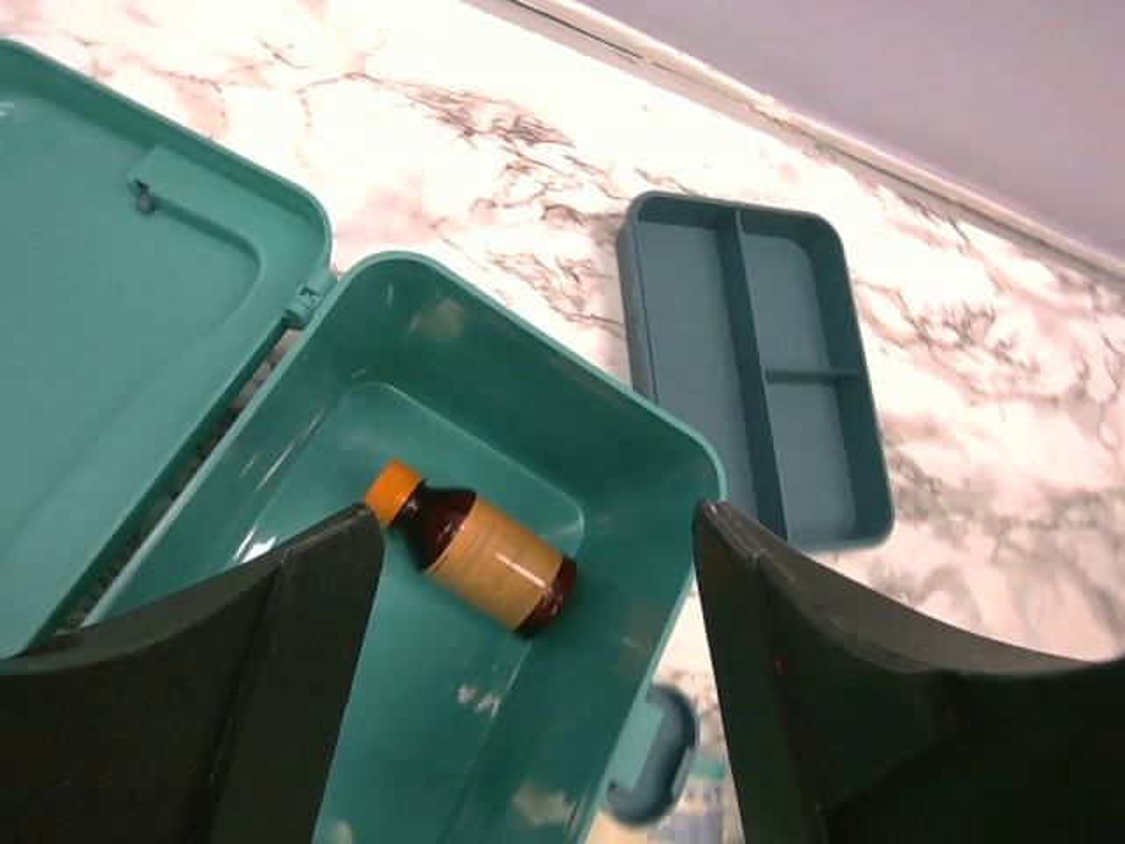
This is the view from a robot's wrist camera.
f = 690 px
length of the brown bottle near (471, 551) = 9.8 centimeters
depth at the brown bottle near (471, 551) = 29.7 centimeters
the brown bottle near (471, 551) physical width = 4.0 centimeters
